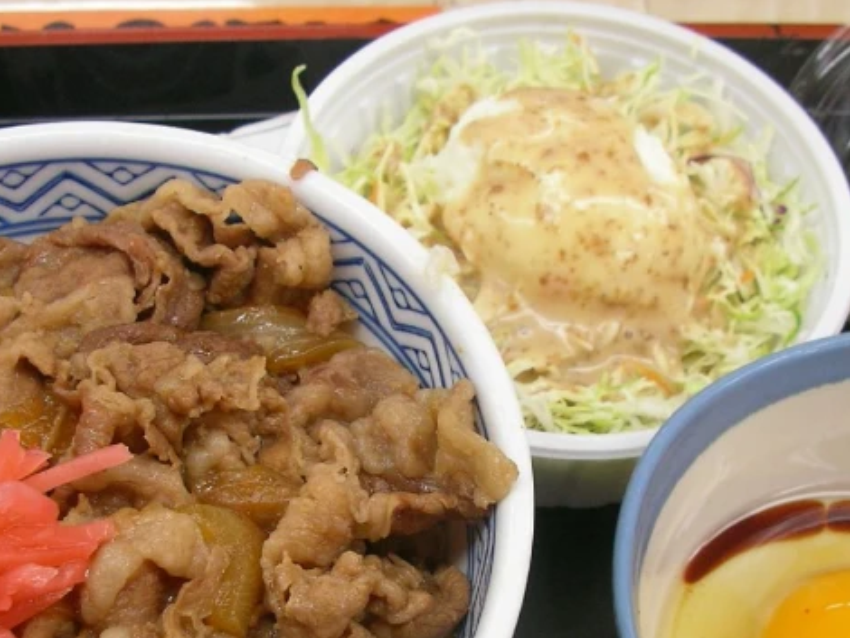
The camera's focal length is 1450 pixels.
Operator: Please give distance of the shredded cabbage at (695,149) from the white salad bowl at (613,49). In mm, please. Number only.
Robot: 35
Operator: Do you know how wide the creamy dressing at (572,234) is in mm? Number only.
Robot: 52
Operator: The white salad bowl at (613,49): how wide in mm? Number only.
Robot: 128
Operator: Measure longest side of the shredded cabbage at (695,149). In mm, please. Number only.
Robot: 133
